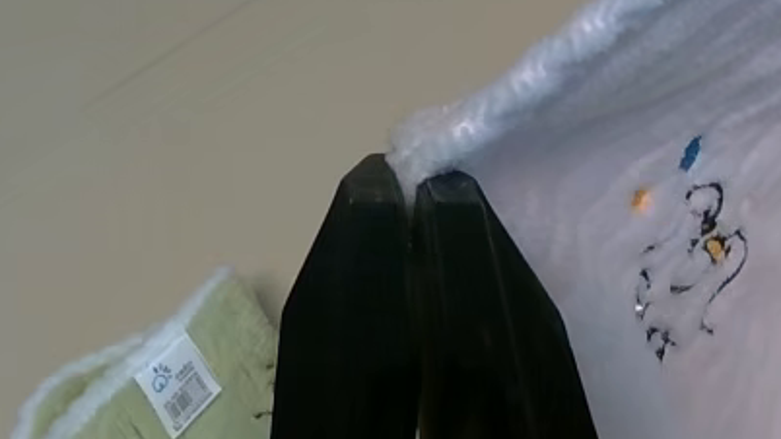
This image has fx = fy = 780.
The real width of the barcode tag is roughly 0.024m.
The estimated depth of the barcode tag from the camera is 0.278m.
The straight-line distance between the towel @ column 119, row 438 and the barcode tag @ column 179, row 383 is 0.028m.
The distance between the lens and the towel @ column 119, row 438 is 0.275m.
